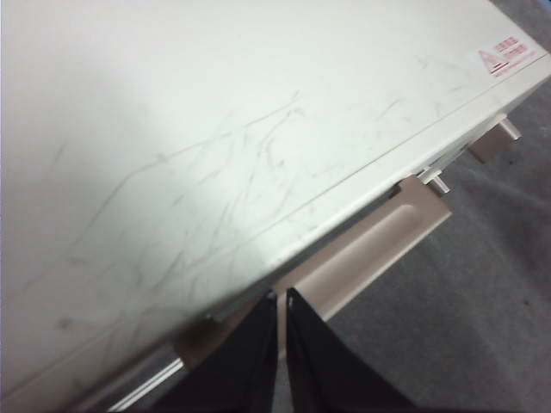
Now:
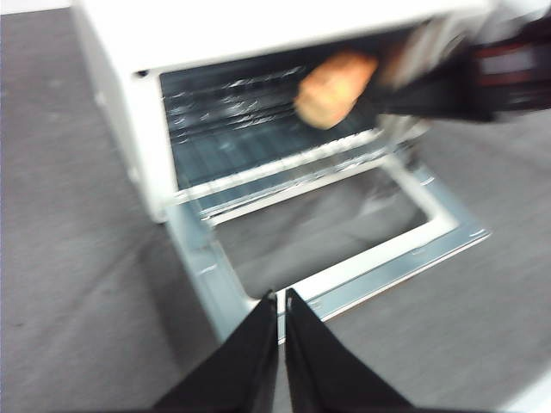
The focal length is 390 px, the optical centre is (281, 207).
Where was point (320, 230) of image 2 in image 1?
hidden
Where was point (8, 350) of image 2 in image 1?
out of view
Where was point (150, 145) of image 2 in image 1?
out of view
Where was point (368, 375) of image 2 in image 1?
on the gripper
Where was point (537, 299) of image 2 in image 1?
out of view
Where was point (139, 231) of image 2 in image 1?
out of view
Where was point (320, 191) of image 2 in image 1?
hidden
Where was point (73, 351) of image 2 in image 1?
out of view
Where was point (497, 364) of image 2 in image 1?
out of view
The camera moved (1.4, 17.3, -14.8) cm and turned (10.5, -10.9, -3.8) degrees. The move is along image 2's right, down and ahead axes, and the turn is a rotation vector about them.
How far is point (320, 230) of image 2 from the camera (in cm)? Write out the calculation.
Match in image 1: hidden, so can't triangulate
Estimated depth ≈ 43.2 cm
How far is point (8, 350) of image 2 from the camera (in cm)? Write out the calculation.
Match in image 1: out of view, so can't triangulate
Estimated depth ≈ 32.4 cm
